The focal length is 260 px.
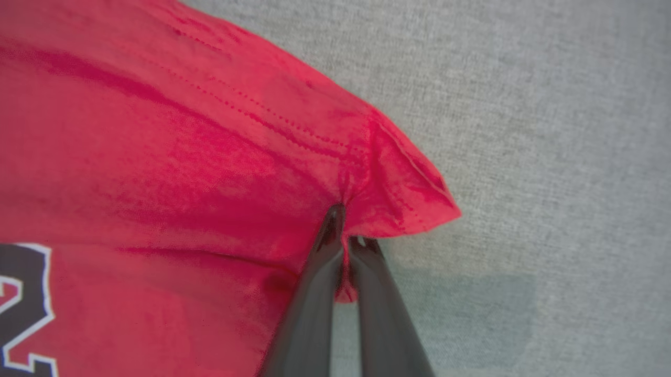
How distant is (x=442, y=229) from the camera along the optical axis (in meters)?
0.100

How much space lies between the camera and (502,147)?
98 mm

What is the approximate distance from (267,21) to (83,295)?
126mm

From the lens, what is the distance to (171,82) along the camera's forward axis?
8.8 centimetres

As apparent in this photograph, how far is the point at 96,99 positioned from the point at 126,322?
0.278 feet

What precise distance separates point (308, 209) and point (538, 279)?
3.95 inches

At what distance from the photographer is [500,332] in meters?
0.108

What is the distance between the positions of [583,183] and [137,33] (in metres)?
0.178

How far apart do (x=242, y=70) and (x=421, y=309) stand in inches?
4.51

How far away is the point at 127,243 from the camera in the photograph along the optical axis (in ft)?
0.310

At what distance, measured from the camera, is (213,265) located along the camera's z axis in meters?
0.097

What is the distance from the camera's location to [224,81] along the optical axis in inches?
3.47

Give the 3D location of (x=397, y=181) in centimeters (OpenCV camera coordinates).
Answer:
(2.3, -0.2, 9.3)

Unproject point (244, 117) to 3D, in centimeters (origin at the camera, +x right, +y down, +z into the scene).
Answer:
(-3.1, -2.4, 8.9)

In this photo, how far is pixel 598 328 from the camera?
11.1 cm

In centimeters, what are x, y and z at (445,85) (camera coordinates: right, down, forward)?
(4.1, -3.8, 9.4)

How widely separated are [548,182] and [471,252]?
1.63 inches

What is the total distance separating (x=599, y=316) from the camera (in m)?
0.110
